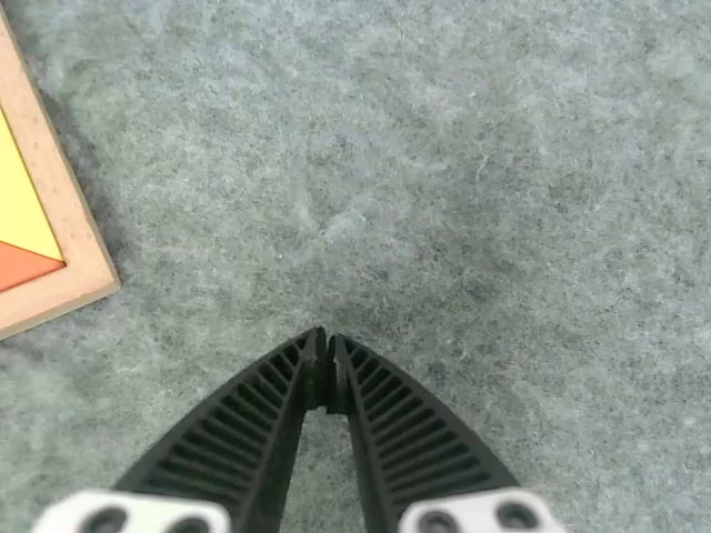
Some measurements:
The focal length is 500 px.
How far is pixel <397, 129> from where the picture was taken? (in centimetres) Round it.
Roughly 17 centimetres
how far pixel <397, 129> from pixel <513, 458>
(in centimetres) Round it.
Roughly 11 centimetres
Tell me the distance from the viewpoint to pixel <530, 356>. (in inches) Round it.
Roughly 6 inches
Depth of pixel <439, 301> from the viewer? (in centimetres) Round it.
Roughly 16 centimetres
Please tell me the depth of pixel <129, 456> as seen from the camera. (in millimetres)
Roughly 136 millimetres
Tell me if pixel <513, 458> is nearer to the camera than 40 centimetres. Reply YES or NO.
YES
